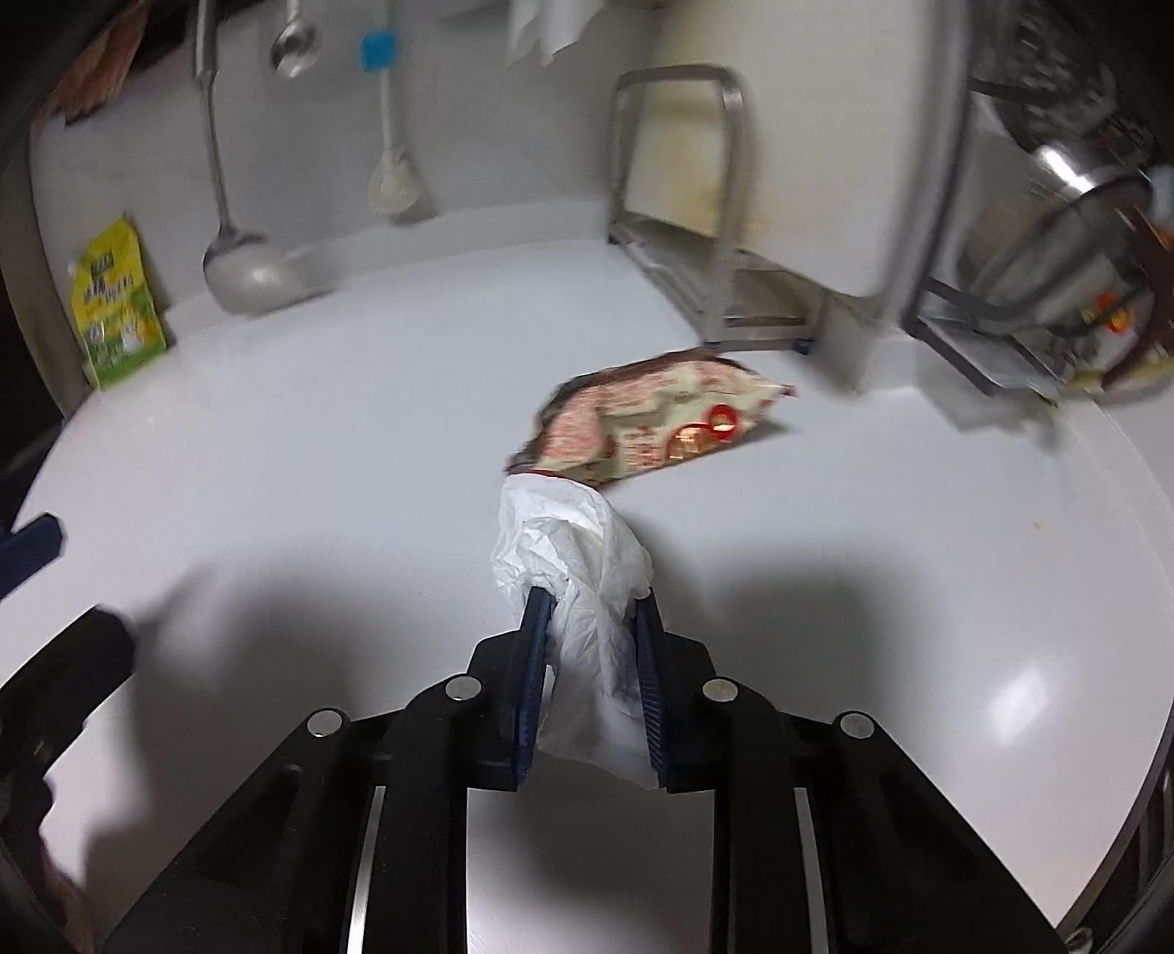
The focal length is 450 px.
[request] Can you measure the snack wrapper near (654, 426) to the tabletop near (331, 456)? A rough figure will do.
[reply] approx. 6 inches
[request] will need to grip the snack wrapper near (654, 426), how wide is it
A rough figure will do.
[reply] approx. 2 inches
